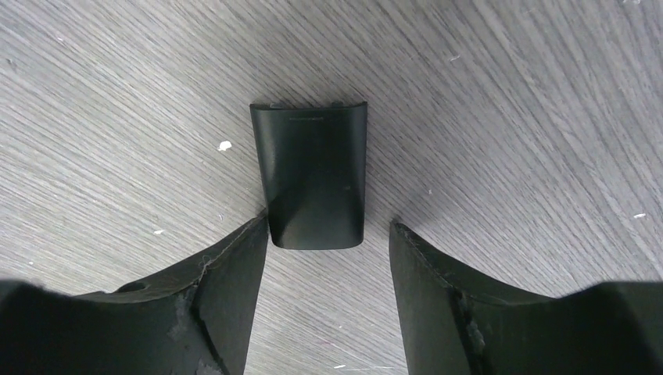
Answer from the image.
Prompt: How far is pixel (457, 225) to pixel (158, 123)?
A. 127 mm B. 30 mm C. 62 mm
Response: A.

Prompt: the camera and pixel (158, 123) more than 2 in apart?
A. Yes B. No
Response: A.

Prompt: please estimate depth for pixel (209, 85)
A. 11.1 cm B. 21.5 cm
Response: A.

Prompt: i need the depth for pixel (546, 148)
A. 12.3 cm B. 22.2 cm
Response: A.

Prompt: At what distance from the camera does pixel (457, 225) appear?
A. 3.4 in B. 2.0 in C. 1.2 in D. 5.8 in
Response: D.

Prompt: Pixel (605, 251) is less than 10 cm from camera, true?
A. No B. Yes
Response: A.

